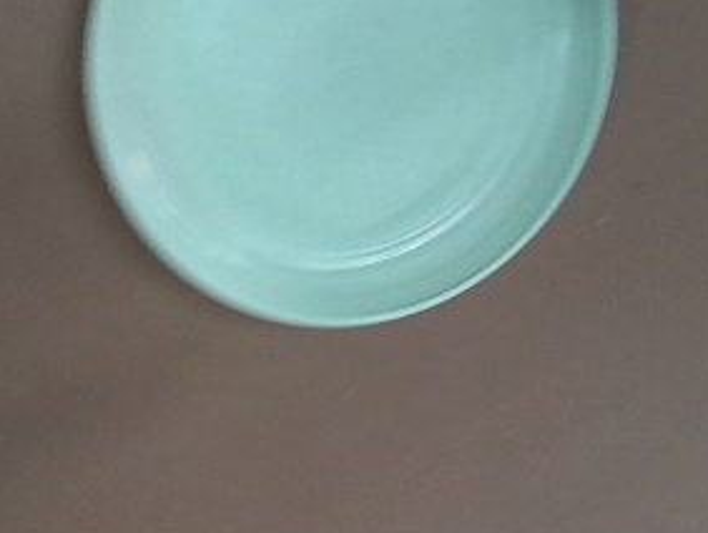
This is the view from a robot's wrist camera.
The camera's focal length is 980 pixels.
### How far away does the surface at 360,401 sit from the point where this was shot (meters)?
0.436 meters, roughly.

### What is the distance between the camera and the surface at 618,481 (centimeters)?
It's about 49.7 centimeters away.

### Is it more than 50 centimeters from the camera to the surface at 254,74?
no

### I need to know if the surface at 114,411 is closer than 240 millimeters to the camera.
no

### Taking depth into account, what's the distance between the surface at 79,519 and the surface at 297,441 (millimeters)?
That's roughly 102 millimeters.

